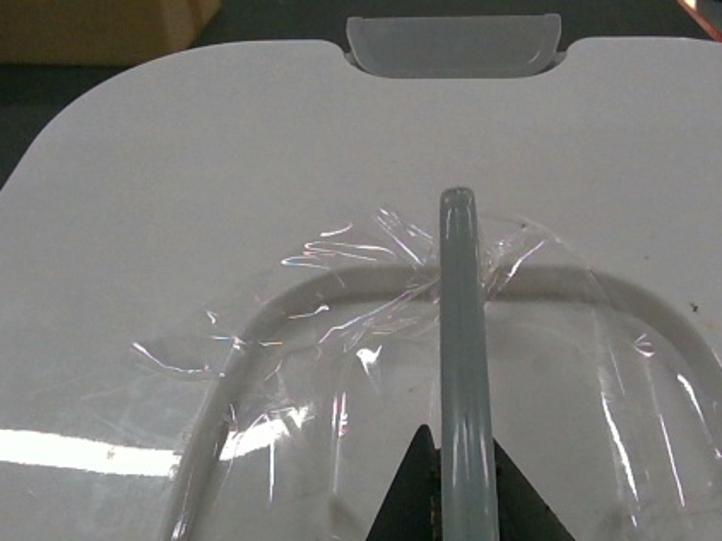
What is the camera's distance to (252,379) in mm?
132

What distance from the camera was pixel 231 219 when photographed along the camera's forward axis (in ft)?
0.541

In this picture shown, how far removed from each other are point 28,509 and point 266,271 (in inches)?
2.52

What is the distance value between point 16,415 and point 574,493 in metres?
0.101

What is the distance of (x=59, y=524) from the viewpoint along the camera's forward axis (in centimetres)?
11.2

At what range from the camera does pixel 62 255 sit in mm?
160

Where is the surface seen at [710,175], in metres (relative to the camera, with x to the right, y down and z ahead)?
(0.087, -0.024, 0.169)

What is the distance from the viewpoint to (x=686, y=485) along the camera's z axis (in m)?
0.111

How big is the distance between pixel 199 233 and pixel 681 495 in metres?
0.114

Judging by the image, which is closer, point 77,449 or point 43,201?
point 77,449

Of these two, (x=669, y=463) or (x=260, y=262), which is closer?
(x=669, y=463)

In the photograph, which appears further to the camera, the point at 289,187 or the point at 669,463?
the point at 289,187

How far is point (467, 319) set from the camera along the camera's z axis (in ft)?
0.280

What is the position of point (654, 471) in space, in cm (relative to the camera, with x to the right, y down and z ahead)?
(4.9, 3.4, 11.3)

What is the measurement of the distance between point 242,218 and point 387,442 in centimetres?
7.0

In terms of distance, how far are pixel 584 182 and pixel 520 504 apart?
0.112 m

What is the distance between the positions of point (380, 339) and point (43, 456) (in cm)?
6.4

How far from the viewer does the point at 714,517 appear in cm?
10.6

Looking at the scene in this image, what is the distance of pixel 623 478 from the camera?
11.3 cm

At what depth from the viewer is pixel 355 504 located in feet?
0.371

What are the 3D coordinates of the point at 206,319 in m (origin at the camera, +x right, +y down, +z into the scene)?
(-0.032, 0.010, 0.143)
